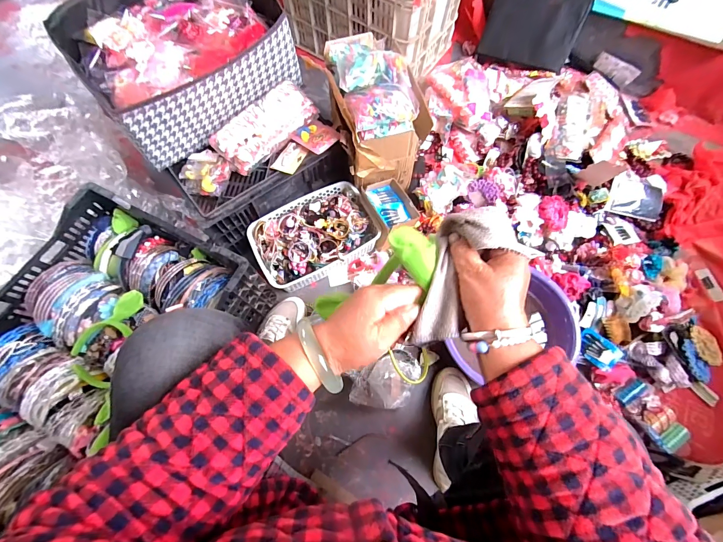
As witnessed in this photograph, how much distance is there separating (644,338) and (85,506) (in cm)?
99.8

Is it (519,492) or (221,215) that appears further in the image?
(221,215)

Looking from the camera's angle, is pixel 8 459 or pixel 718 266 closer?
pixel 8 459

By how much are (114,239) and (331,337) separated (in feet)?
2.15

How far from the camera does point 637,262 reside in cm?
78.8

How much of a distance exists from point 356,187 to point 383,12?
1.597ft

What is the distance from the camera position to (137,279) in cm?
65.3

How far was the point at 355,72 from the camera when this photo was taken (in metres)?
0.66

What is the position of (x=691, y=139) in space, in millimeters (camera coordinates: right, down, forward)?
(1060, -421, 1045)

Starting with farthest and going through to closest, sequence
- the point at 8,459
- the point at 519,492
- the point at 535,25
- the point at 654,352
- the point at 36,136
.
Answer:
1. the point at 535,25
2. the point at 36,136
3. the point at 654,352
4. the point at 8,459
5. the point at 519,492

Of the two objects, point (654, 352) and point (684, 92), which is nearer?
point (654, 352)

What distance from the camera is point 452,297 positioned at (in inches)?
11.97

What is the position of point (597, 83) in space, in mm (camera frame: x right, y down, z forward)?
(755, -600, 1043)

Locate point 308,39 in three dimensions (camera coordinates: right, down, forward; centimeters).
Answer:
(-18.2, -79.4, 111.5)

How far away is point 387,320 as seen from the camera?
29.2cm

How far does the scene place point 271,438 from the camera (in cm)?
26.4

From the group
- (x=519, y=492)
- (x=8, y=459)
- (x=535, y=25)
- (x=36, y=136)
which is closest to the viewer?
(x=519, y=492)

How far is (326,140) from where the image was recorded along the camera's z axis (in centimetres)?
74.0

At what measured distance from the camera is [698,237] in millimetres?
919

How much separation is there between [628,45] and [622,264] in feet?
2.54

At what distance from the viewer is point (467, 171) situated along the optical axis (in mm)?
960

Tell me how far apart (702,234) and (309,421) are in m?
1.18

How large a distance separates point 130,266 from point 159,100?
323 millimetres
